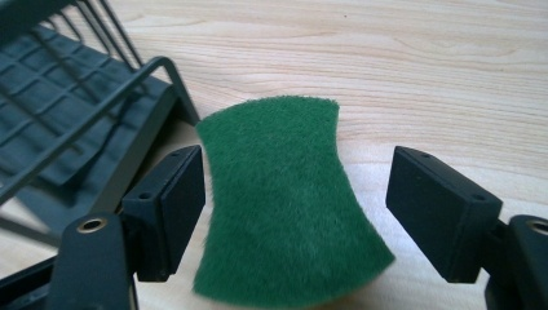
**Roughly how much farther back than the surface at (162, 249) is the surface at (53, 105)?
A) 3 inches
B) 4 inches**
A) 3 inches

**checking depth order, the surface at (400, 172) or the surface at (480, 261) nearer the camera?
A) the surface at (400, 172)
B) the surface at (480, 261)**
B) the surface at (480, 261)

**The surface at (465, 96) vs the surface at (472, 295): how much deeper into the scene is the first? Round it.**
2 inches

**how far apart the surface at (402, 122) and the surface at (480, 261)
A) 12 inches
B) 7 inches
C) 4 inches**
C) 4 inches

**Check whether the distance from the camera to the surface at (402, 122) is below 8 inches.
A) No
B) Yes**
B) Yes

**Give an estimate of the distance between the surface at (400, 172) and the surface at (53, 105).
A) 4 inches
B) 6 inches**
B) 6 inches

